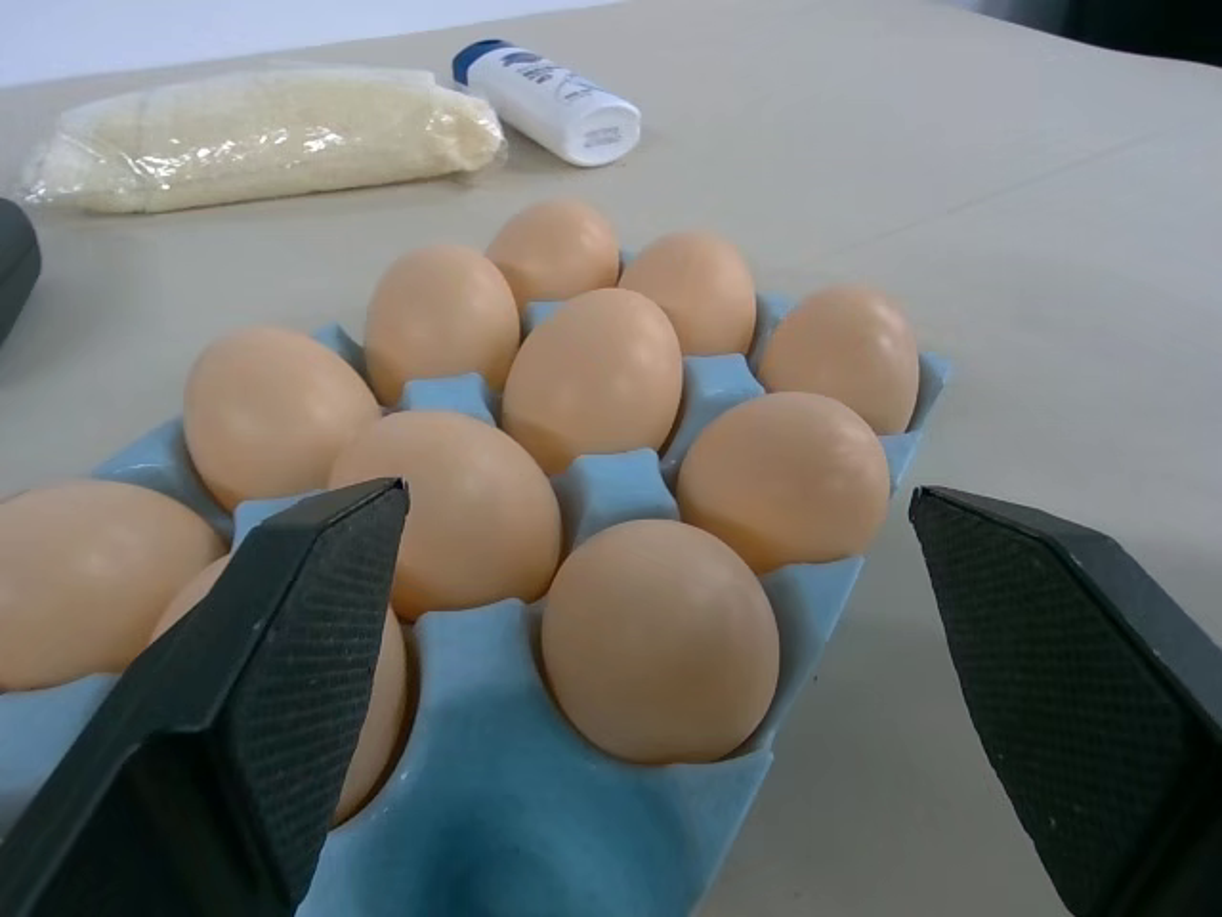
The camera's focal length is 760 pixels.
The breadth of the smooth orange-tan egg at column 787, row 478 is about 0.04 m.
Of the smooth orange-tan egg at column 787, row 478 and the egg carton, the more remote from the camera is the smooth orange-tan egg.
